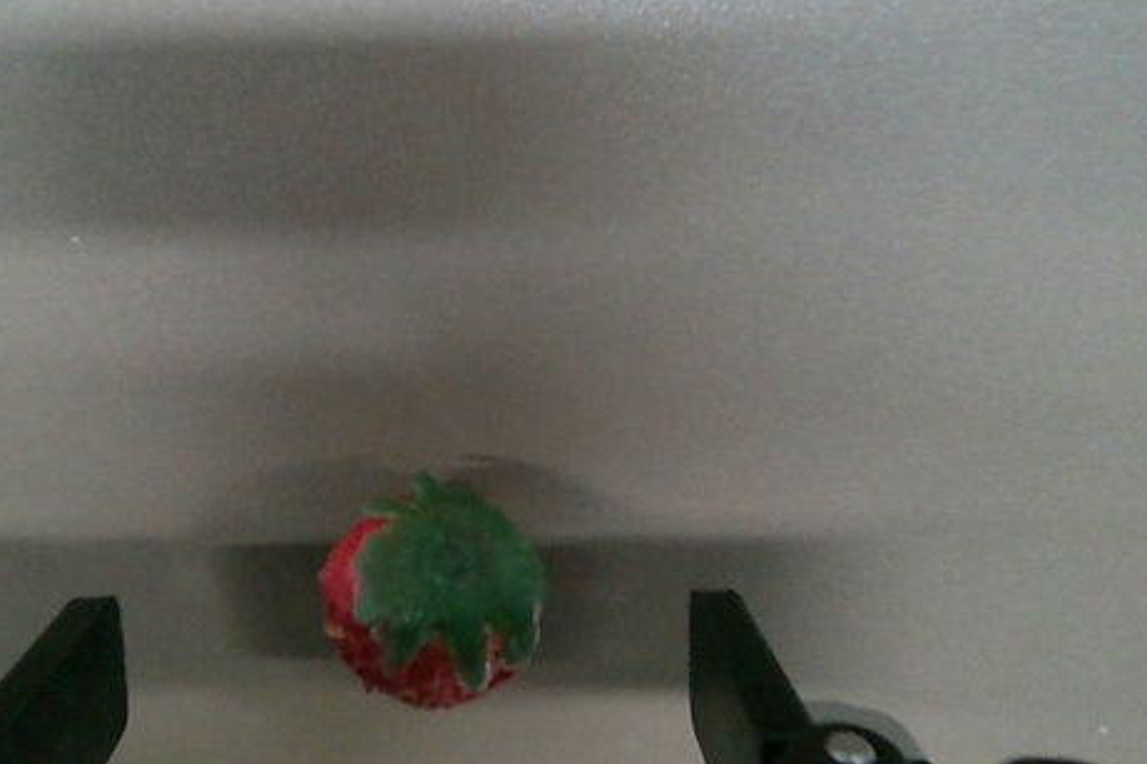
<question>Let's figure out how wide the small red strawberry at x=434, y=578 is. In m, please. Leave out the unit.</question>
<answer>0.031</answer>
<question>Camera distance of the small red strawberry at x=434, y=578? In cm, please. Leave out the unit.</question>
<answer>13.6</answer>
